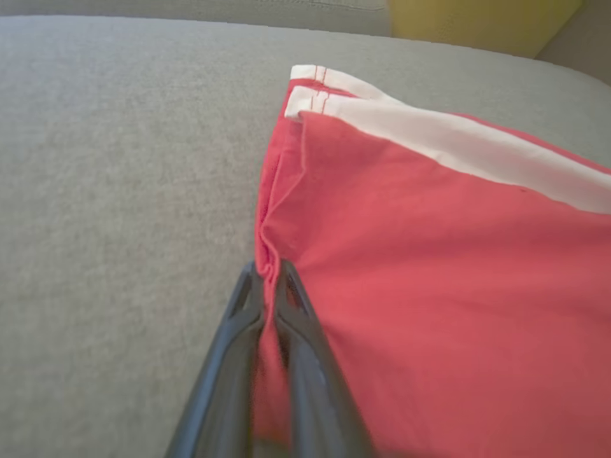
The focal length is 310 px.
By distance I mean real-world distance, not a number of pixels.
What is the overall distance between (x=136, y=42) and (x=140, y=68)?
0.106ft

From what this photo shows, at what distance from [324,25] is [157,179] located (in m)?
0.424

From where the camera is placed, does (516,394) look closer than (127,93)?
Yes

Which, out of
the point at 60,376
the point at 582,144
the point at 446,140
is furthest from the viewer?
the point at 582,144

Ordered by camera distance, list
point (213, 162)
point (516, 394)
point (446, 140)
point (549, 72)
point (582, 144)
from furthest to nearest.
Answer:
point (549, 72)
point (582, 144)
point (446, 140)
point (213, 162)
point (516, 394)

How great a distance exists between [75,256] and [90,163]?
4.1 cm

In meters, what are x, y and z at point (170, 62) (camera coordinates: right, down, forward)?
(-0.074, -0.092, 0.166)

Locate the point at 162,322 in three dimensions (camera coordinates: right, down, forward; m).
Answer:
(-0.042, 0.028, 0.087)

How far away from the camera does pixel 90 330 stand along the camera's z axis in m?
0.079

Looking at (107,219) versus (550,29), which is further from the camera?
(550,29)

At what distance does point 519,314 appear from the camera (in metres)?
0.116

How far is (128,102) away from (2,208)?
0.236 feet

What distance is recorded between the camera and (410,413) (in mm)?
88

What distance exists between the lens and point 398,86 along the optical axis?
217 millimetres

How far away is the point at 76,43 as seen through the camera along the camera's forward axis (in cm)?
15.6

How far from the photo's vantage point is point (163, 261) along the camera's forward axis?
0.097 metres

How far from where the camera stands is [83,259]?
0.293 feet

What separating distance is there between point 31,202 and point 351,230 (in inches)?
4.42

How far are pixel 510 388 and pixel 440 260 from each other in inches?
1.81

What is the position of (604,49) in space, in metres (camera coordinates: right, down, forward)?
(0.528, -0.318, 0.587)

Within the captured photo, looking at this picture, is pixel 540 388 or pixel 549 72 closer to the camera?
pixel 540 388

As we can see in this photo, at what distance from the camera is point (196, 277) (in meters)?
0.098

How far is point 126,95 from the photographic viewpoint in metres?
0.139
